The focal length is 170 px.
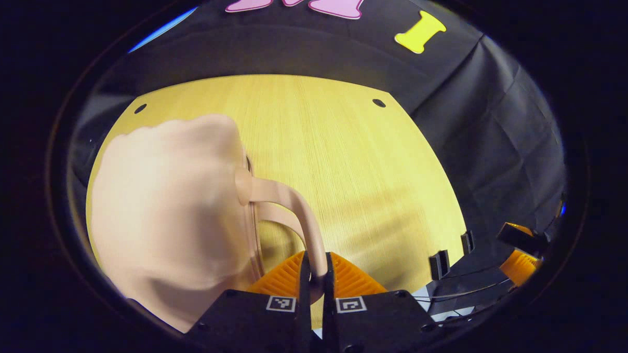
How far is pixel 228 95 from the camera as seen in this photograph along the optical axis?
34.1 centimetres

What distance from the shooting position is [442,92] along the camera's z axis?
17.90 inches

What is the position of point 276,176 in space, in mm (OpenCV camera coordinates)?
(-61, -1, 268)

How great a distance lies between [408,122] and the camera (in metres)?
0.473

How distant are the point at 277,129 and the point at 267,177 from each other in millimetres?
121

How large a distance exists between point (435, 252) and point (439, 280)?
0.080 meters

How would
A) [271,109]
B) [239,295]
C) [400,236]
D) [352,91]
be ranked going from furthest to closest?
[352,91] > [271,109] > [400,236] > [239,295]

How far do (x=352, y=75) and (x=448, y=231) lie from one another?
2.017ft

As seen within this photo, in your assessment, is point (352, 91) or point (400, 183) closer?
point (400, 183)

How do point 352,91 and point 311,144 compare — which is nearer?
point 311,144

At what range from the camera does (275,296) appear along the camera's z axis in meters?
0.065

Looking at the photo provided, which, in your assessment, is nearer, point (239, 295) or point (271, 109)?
point (239, 295)

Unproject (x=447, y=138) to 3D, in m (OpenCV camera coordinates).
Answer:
(0.589, -0.199, 0.543)

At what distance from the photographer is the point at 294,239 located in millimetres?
224

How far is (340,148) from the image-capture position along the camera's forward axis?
0.334m

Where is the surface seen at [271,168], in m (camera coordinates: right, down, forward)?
(-0.072, -0.015, 0.273)

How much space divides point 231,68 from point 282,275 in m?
0.582

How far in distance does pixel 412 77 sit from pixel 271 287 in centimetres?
72.7

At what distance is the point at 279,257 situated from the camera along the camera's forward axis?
205mm

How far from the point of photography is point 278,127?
322 millimetres

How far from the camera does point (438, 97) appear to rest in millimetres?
486

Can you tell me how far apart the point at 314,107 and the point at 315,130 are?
0.099 meters

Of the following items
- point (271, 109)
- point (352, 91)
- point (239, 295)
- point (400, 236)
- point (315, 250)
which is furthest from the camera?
point (352, 91)
